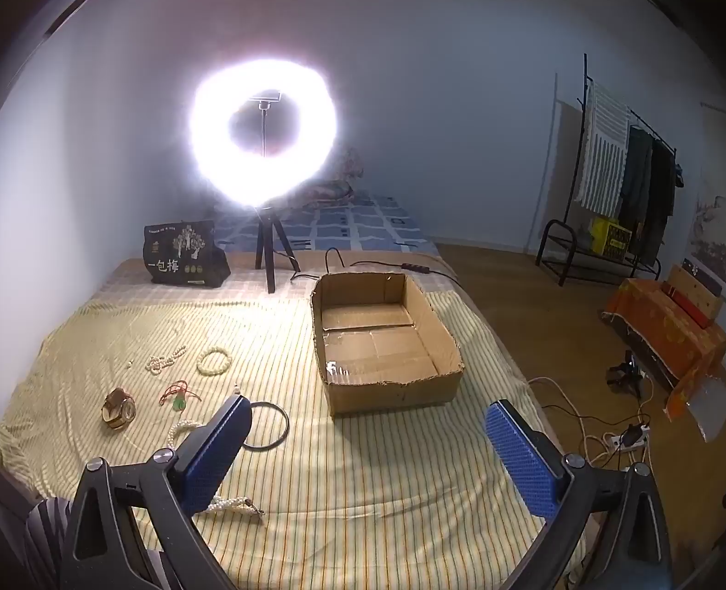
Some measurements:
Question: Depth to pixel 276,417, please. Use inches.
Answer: Around 12.2 inches.

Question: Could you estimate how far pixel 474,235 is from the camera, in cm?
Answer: Around 195.7 centimetres.

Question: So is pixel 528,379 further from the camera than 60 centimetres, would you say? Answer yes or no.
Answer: Yes.

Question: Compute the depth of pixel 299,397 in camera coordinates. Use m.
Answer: Around 0.342 metres.

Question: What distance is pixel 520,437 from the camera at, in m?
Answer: Around 0.073 metres.

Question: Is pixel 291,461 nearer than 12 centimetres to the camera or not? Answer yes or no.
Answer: No.

